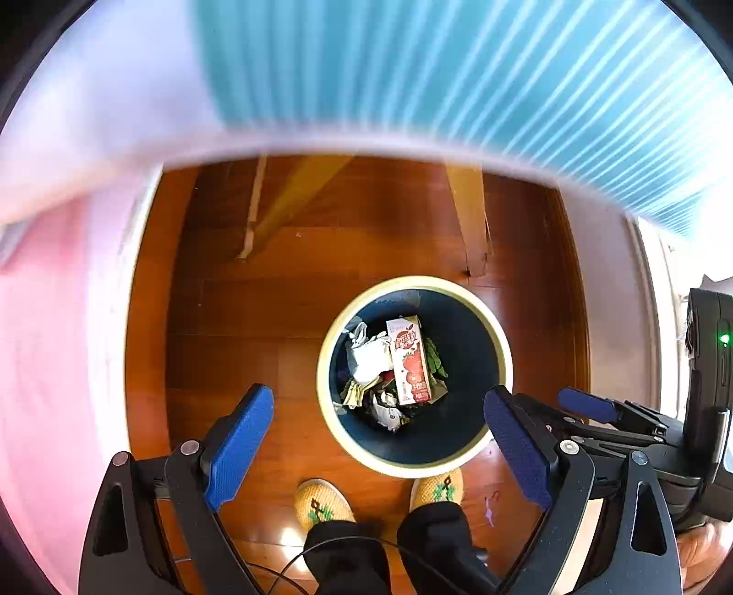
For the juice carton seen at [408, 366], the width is 5.2 centimeters.
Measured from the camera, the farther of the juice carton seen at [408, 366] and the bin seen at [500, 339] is the juice carton.
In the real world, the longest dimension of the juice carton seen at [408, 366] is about 13.8 centimeters.
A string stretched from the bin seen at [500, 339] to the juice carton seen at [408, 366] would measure 15.7 centimeters.
